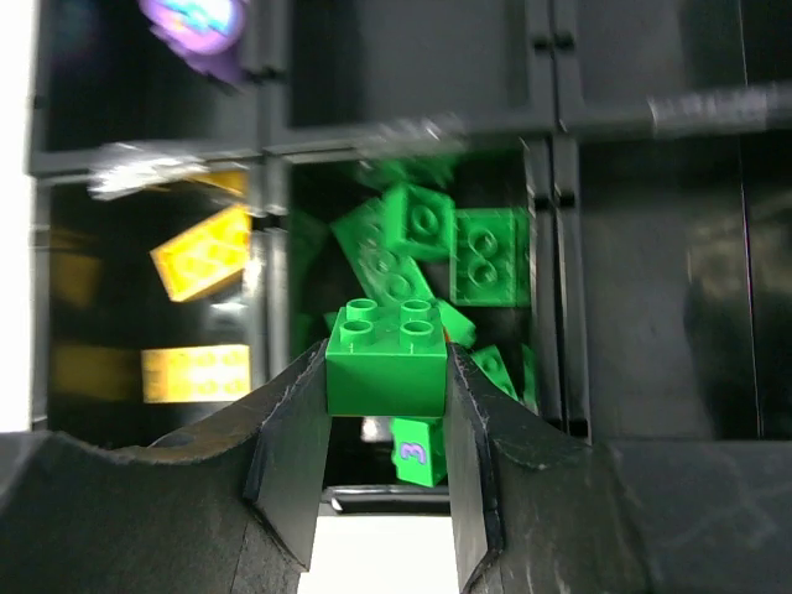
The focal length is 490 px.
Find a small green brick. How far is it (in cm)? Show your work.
Pixel: (418, 213)
Endpoints: (384, 222), (453, 222)
Size in the image = 453 - 384 = 69 px
Actual size ≈ 3.8 cm
Distance = focal length * actual size / size in the image = 490 * 3.8 / 69 = 27.0 cm
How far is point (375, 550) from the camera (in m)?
0.27
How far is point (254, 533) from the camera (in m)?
0.07
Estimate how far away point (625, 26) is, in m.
0.26
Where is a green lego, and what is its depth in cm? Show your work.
Pixel: (386, 353)
Endpoints: (325, 356), (445, 359)
Size in the image = sqrt((445 - 325)^2 + (359 - 356)^2) = 120 px
Actual size ≈ 3.2 cm
Distance = focal length * actual size / size in the image = 490 * 3.2 / 120 = 13.1 cm
